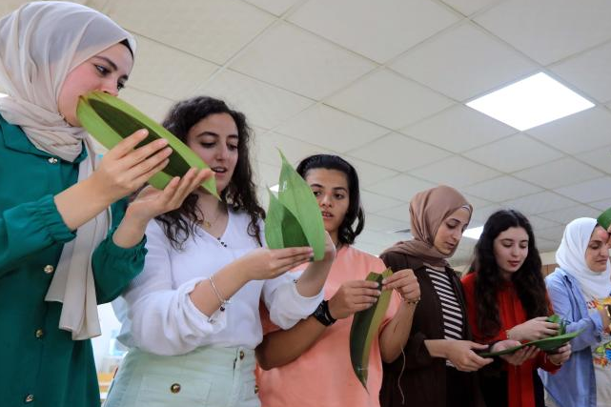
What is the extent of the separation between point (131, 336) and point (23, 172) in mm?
400

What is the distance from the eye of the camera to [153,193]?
1.05 m

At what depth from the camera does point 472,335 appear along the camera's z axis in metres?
2.19

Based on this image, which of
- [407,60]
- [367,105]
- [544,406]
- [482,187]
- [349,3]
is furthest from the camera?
[482,187]

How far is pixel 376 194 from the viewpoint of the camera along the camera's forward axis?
6.68m

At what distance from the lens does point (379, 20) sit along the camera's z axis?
3259 millimetres

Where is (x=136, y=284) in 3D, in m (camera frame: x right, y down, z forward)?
(-0.37, 0.18, 1.24)

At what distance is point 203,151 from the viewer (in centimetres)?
144

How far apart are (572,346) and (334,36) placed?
2240 millimetres

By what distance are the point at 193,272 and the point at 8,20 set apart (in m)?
0.64

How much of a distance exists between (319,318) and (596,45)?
2984 millimetres

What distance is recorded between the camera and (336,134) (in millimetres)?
4944

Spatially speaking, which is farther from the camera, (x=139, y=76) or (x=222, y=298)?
(x=139, y=76)

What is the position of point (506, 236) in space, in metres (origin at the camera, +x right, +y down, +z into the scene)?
(0.91, 0.15, 2.43)

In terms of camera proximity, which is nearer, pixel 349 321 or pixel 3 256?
pixel 3 256

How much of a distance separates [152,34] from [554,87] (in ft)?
9.28

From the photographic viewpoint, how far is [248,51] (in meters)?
3.64

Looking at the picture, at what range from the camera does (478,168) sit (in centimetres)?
571

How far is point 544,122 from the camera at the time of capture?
4590 millimetres

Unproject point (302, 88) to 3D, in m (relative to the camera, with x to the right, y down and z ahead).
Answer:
(-0.01, -0.85, 4.11)

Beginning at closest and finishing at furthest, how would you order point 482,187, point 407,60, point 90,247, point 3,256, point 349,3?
1. point 3,256
2. point 90,247
3. point 349,3
4. point 407,60
5. point 482,187

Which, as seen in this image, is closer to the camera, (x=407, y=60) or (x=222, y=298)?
(x=222, y=298)

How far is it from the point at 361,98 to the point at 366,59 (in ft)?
1.89
